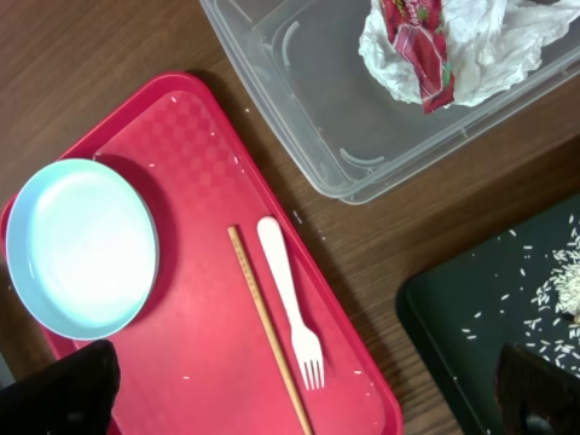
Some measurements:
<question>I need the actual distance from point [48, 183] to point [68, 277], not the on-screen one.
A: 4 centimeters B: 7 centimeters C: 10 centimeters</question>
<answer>C</answer>
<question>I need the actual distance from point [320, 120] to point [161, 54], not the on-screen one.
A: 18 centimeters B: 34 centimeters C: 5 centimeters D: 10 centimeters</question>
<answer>A</answer>
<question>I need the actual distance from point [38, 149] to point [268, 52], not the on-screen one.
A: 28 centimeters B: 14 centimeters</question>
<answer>A</answer>
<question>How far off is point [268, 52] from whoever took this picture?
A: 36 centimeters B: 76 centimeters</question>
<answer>A</answer>
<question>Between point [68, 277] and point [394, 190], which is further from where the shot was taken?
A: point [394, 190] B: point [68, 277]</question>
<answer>B</answer>
